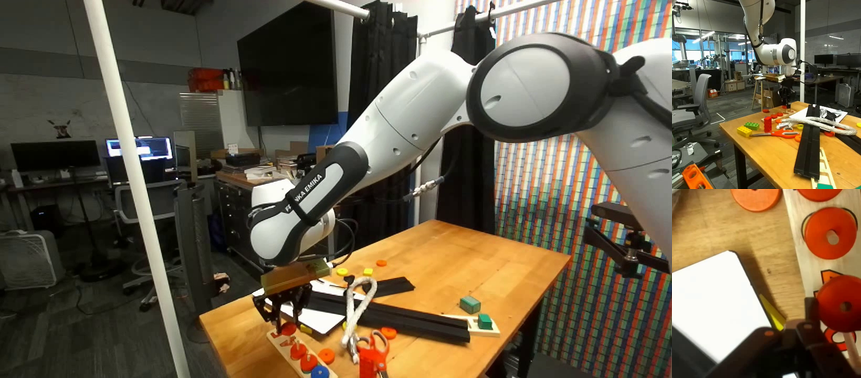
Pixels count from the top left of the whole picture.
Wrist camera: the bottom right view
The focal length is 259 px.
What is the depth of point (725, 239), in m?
0.205
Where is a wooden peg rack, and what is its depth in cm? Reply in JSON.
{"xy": [850, 266], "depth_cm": 20.4}
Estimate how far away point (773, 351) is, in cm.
11.1
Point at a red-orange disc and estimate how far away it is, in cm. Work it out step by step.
Location: (845, 295)
Endpoints: (842, 274), (850, 331)
Apparent size = √((850 - 842)² + (331 - 274)²) = 58 px
Real size ≈ 3.5 cm
Distance = focal length × real size / apparent size = 259 × 3.5 / 58 = 15.6 cm
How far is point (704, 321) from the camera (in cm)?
20.0
